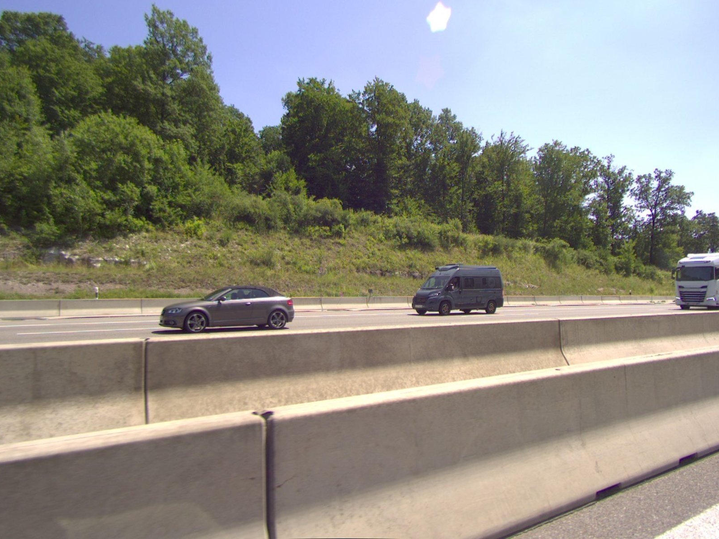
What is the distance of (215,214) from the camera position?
36577mm

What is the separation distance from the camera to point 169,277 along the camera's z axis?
91.9 ft

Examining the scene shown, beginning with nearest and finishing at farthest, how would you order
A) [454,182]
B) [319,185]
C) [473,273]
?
[473,273], [319,185], [454,182]

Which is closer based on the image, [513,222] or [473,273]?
[473,273]

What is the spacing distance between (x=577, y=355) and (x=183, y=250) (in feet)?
94.5

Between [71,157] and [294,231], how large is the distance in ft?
56.6

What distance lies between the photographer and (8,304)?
63.1 ft

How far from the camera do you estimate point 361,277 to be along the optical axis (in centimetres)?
3638

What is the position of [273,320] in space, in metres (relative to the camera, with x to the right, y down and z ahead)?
(-2.82, 1.62, 14.43)

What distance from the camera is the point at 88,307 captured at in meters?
21.0

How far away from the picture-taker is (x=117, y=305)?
21.7m

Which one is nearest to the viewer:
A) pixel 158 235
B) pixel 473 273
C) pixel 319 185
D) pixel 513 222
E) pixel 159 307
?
pixel 159 307

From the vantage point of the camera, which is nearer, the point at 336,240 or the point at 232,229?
the point at 232,229

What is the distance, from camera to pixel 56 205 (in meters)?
27.6

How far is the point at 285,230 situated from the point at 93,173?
15.1 m

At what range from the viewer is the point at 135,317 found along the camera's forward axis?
1874 cm

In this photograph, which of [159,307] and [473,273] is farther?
[473,273]

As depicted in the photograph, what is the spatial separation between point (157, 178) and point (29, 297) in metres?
16.0

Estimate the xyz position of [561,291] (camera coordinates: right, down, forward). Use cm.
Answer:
(2166, 224, 4796)

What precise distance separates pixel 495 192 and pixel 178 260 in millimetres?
49159

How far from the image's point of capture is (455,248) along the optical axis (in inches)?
1902

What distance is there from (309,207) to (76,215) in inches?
776

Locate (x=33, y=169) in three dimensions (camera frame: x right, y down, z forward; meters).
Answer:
(-20.53, -6.09, 27.40)
